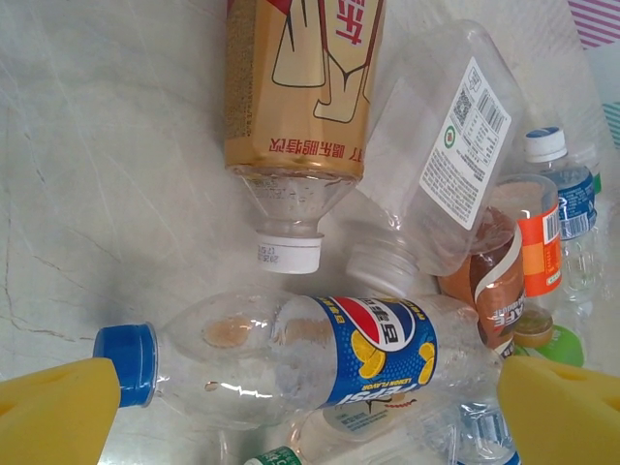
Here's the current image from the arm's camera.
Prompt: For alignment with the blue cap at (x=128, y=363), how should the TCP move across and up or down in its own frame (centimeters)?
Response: left by 6.5 cm, then down by 3.0 cm

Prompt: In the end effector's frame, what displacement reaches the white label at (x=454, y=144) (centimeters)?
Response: right by 8.7 cm, then up by 2.2 cm, then forward by 15.3 cm

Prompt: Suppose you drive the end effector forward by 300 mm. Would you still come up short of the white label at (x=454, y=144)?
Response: no

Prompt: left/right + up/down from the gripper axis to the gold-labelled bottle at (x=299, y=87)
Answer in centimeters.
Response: left by 0.2 cm, then up by 5.9 cm

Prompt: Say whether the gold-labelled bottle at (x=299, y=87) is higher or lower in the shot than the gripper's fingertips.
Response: higher

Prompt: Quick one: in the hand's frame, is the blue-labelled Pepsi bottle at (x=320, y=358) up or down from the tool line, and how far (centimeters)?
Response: down by 5.2 cm

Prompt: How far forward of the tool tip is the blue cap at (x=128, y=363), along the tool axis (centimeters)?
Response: 3.5 cm

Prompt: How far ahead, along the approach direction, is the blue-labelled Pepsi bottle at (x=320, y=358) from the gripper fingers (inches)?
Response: 2.3 in

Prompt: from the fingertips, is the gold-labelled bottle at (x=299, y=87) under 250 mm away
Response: yes

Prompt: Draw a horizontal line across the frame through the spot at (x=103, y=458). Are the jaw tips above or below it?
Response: above

